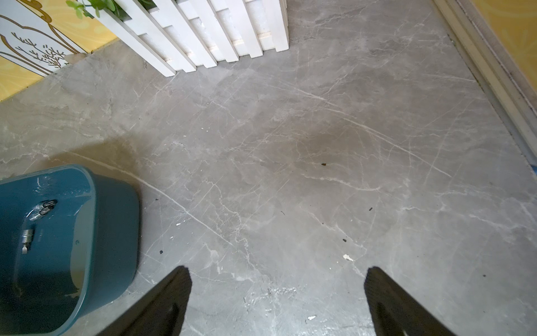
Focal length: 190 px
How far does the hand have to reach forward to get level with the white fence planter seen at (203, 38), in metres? 0.232 m
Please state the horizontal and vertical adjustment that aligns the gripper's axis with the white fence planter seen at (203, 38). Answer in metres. 0.096 m to the left, 0.120 m up
